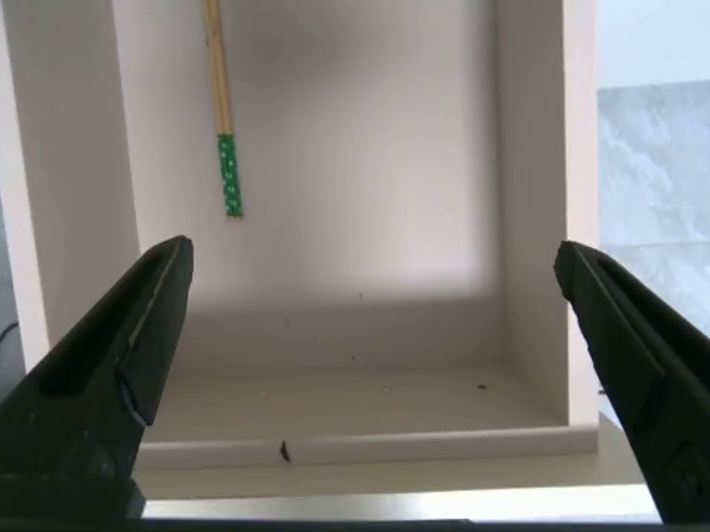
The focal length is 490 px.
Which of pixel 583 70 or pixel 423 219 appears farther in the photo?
pixel 423 219

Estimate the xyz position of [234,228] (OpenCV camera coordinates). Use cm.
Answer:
(-10.0, -3.2, 40.0)

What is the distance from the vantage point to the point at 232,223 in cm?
39.9

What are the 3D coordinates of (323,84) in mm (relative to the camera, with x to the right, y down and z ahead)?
(-25, -142, 375)

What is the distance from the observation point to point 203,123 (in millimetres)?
383

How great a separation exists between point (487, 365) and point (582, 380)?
0.405 feet

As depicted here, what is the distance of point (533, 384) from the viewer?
0.354 meters

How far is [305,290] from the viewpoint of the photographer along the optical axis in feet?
1.365

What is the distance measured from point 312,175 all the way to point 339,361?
0.166m

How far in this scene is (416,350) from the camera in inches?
16.89

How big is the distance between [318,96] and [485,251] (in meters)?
0.184

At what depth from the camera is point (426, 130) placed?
38.0 cm

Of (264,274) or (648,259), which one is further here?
(648,259)

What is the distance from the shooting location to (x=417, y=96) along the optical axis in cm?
37.6

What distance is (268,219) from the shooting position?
39.7 cm

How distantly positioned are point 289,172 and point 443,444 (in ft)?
0.762

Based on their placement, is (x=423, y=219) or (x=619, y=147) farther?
(x=619, y=147)
